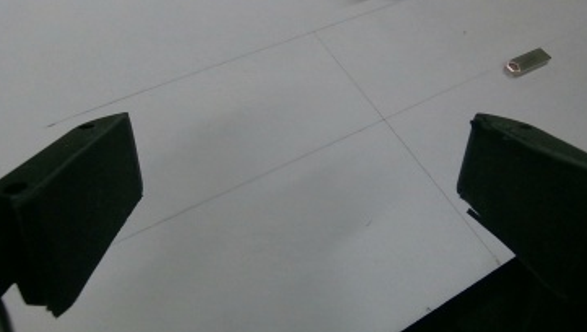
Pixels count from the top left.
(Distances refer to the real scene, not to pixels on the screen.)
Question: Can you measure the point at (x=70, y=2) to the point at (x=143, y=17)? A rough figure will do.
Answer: approx. 61 millimetres

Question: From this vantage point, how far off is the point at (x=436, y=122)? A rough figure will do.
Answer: approx. 238 millimetres

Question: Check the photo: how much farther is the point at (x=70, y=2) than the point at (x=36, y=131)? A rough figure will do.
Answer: approx. 57 millimetres

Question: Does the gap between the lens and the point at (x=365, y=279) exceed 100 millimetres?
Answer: yes

